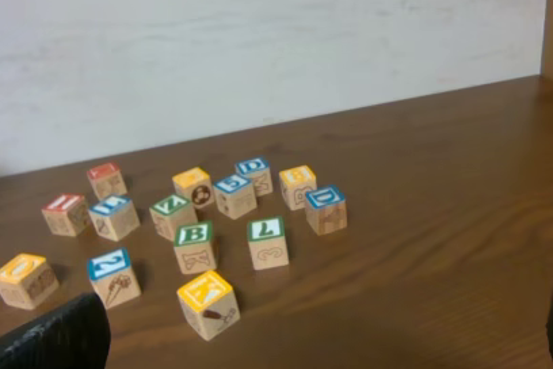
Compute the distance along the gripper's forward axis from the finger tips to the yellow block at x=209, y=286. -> Still 17.7 centimetres.
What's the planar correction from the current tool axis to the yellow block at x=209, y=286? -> It's 8.2 centimetres to the left and 13.0 centimetres down.
